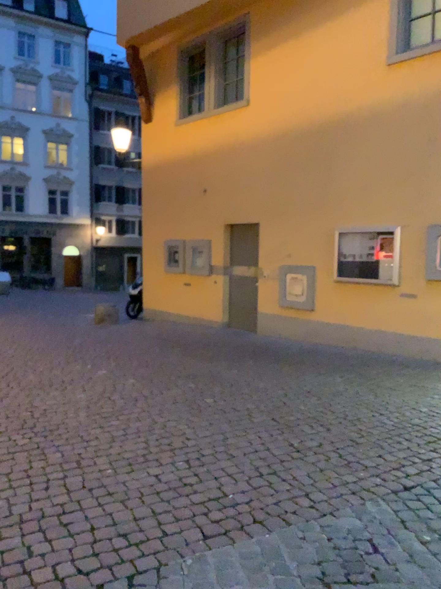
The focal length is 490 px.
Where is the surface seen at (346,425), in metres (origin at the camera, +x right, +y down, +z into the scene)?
(1.05, 1.13, 4.03)

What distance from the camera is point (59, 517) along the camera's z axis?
2557 millimetres

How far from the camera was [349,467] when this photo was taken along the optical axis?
324cm

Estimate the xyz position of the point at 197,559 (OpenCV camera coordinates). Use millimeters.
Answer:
(-100, 1232, 2236)

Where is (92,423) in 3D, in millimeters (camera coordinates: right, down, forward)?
(-1028, 1087, 3951)

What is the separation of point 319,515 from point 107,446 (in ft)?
5.24

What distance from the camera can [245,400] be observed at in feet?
15.5

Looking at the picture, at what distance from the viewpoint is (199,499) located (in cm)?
278

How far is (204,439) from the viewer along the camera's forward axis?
3.70 meters

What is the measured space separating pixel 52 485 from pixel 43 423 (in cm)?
111

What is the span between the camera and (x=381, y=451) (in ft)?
11.5

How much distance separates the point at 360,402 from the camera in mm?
4648

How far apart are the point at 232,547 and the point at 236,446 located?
1256 millimetres

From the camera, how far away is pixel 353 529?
250 centimetres

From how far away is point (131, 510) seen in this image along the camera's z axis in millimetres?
2643
